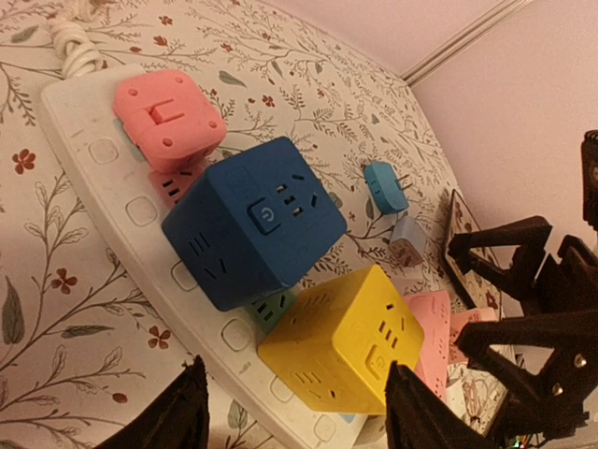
Q: Could you work out how far sideways the hand needs to shift to line up with the strip @ x=103, y=187? Use cm. Round it. Reply in plain English.
A: Lining my fingers up with the strip @ x=103, y=187 takes a sideways move of 10 centimeters left.
Q: Along the gripper's pointing direction, how far is the fingertip plane from the blue cube @ x=252, y=220? Use cm. Round it. Reply in plain English.
A: Projected onto the approach axis, the distance from the fingertips to the blue cube @ x=252, y=220 comes to 5 centimeters.
Q: What left-right and up-down translation of the end effector aligns it with the blue cube @ x=252, y=220, leaving depth alone? Use cm. Round it. Reply in plain English.
A: In the plane perpendicular to the gripper's axis, the tool must move to align with the blue cube @ x=252, y=220 by 2 centimeters left and 3 centimeters up.
Q: Which way should the end effector shift to line up with the pink cube @ x=168, y=117, left or right? Reply in plain English.
A: Aligning the TCP with the pink cube @ x=168, y=117 requires a shift to the left.
Q: how far left-right is the yellow cube @ x=341, y=341 relative to the hand
Use cm. Round it. Reply in plain English.
A: The lateral shift required before the jaws line up with the yellow cube @ x=341, y=341 is 2 centimeters right.
Q: In the hand cam, gripper up or down to aim squarely at the pink cube @ x=168, y=117? Reply in plain English.
A: Pointing the TCP at the pink cube @ x=168, y=117 means moving it in the image up.
Q: Give the along-axis distance from the fingertip plane to the yellow cube @ x=341, y=341. Use cm. Round it. Reply in plain English.
A: For the fingertips to be even with the yellow cube @ x=341, y=341, the arm must advance 3 centimeters.
